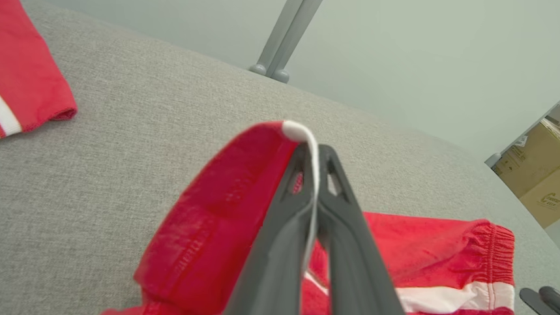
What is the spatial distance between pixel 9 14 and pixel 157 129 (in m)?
0.117

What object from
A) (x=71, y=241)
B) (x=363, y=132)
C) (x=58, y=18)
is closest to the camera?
(x=71, y=241)

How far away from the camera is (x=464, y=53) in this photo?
808mm

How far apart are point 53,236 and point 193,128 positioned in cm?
12.6

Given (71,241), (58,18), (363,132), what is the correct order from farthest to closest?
(363,132) → (58,18) → (71,241)

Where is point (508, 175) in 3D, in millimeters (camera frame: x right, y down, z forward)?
(866, 66, 1123)

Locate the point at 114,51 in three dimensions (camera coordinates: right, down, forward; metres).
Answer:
(-0.146, -0.094, 0.291)

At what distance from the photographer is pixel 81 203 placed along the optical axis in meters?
0.176

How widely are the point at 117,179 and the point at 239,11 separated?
51.7 centimetres

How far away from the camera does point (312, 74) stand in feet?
2.578

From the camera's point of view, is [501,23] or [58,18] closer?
[58,18]

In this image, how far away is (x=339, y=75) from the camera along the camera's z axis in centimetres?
79.9

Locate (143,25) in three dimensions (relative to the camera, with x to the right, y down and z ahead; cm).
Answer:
(-24.4, -23.7, 58.7)

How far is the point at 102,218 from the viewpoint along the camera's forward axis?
17.6 cm

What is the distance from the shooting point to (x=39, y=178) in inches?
6.90

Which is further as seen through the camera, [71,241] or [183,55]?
[183,55]

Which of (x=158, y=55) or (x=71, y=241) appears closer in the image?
(x=71, y=241)

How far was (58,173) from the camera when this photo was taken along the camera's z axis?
182 millimetres

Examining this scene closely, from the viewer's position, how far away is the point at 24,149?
0.183 m

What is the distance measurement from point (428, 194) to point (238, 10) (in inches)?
19.17

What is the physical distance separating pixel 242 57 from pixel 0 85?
54.2 centimetres

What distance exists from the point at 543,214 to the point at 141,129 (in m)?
1.433

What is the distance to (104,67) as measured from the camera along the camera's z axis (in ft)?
0.873
